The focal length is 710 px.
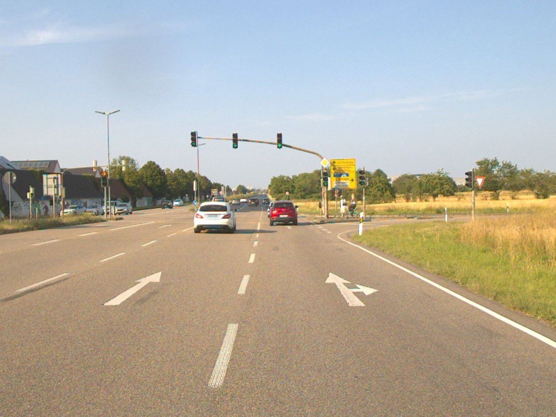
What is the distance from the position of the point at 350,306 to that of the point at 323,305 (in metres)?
0.39

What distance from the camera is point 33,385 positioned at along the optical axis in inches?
229

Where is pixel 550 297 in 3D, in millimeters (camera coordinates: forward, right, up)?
(10554, 3975, -1238)

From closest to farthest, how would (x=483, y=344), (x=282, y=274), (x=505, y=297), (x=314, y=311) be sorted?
(x=483, y=344) → (x=314, y=311) → (x=505, y=297) → (x=282, y=274)

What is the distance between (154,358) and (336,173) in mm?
49871

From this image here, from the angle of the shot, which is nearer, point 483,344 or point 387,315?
point 483,344

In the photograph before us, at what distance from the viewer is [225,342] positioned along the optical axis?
7574mm

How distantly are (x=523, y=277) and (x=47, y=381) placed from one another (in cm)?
947

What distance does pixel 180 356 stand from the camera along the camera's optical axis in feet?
22.8

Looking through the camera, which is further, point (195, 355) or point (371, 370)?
point (195, 355)

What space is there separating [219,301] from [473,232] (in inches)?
607

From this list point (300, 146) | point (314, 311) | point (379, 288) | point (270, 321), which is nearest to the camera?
point (270, 321)

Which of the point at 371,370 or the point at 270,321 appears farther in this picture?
the point at 270,321

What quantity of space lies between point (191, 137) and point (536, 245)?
41.5 m

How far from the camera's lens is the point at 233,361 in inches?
265

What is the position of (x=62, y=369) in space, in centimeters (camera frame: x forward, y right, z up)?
(637, -194, -139)

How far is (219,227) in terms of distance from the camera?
105 ft

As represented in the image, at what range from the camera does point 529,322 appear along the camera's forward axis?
9.02 meters

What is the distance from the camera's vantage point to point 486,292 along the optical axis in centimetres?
1182

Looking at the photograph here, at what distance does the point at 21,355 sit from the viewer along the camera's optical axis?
6.97 m

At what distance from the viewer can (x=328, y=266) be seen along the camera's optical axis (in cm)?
1628

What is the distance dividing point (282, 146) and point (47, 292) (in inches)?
1743

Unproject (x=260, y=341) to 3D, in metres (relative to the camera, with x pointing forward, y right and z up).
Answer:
(7.73, -0.19, -1.38)
